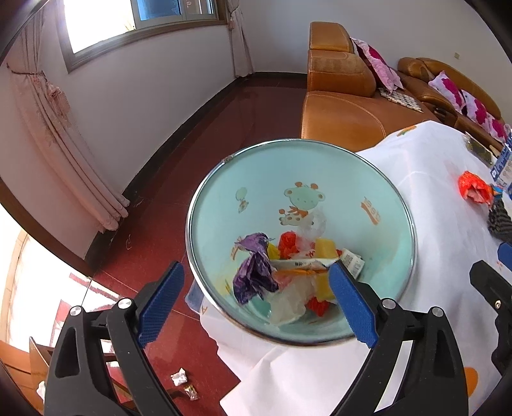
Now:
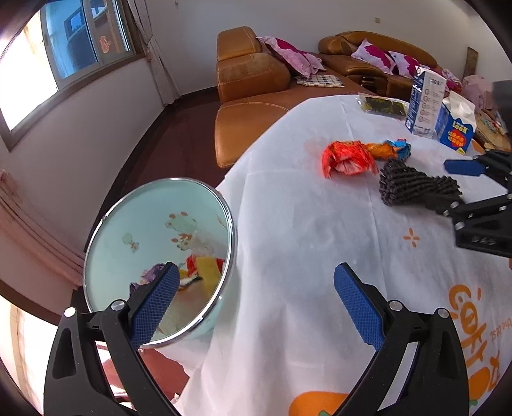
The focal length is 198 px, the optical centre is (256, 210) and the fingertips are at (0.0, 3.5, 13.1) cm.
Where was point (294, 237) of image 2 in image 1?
[461, 240]
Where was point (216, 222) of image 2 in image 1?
[357, 207]
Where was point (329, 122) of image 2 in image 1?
[454, 151]
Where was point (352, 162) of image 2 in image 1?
[479, 192]
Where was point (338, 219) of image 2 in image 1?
[474, 233]
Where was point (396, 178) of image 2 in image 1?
[501, 216]
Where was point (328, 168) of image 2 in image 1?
[466, 191]
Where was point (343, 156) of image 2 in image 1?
[479, 186]
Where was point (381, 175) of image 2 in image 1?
[489, 210]
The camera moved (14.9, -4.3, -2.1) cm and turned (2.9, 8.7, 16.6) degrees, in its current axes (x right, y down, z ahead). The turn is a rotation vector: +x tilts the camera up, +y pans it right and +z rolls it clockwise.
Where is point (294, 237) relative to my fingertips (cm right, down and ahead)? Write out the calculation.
Match in image 1: (461, 240)
Lens distortion: too large to triangulate
Depth by eye ≈ 16.1 cm
Right of the camera = (x - centre x) × depth / focal length = (294 - 256) × 16.1 / 198 = 3.1 cm
Down from the camera = (y - centre y) × depth / focal length = (237 - 210) × 16.1 / 198 = 2.2 cm
Offset = (right, down, depth) - fingertips = (3.1, 2.2, 16.1) - (0.0, 3.5, 13.1) = (3.1, -1.3, 3.0) cm
Between the fingers? no
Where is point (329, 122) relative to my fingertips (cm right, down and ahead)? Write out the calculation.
Match in image 1: (454, 151)
Lens distortion: too large to triangulate
Depth by eye ≈ 27.9 cm
Right of the camera ≈ 11.7 cm
Down from the camera ≈ -14.2 cm
Offset = (right, down, depth) - fingertips = (11.7, -14.2, 27.9) - (0.0, 3.5, 13.1) = (11.7, -17.7, 14.8) cm
Between the fingers? no
